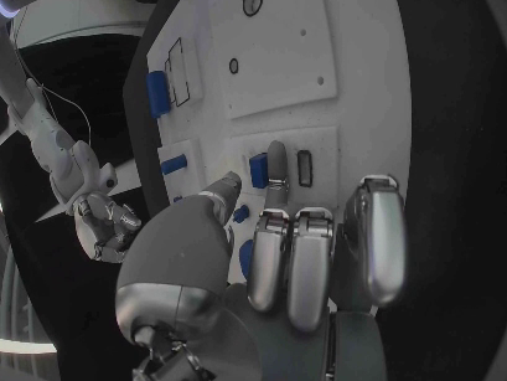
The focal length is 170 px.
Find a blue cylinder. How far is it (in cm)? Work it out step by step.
Position in the image: (158, 93)
Opposite edges: (155, 71), (161, 114)
Size in the image = sqrt((161 - 155)^2 + (114 - 71)^2) = 43 px
Physical size ≈ 5.8 cm
Distance = focal length * physical size / size in the image = 170 * 5.8 / 43 = 22.9 cm
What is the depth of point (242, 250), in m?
0.21
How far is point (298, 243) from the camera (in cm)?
6.4
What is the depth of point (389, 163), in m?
0.08
